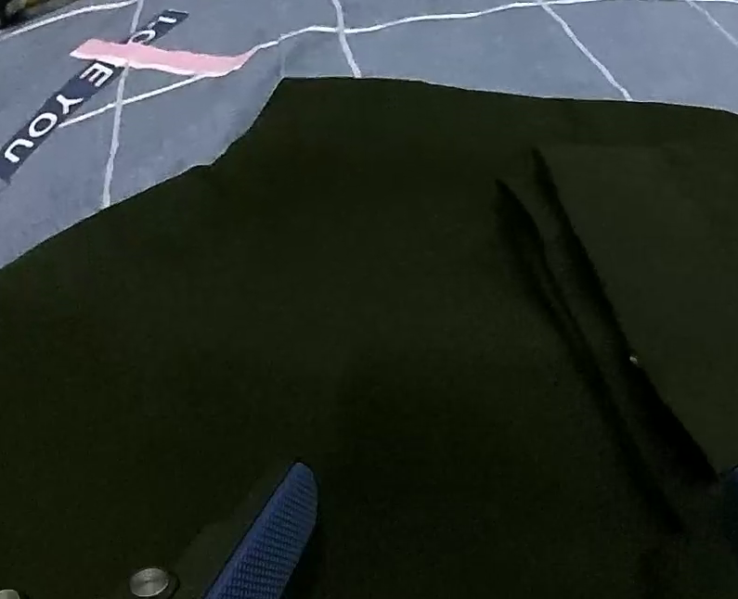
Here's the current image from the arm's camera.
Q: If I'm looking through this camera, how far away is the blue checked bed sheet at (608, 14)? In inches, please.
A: 11.7 inches.
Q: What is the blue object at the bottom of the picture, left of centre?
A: A textured gripper finger
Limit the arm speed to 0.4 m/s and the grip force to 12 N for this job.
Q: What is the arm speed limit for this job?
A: 0.4 m/s
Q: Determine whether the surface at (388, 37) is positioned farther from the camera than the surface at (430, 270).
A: Yes.
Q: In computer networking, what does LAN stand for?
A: Local area network
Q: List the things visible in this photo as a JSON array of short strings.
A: ["dark cloth", "grey-blue fabric with white lines", "printed lettering", "pink printed strip", "blue textured gripper finger", "round metal fastener or screw head"]
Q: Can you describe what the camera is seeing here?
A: A large piece of very dark cloth, possibly a garment, lies over a grey-blue fabric with white lines and printed lettering. A blue, textured gripper finger reaches in from the edge of the view, near a round metal fastener or screw head. The dark cloth has a long fold or flap on one side.
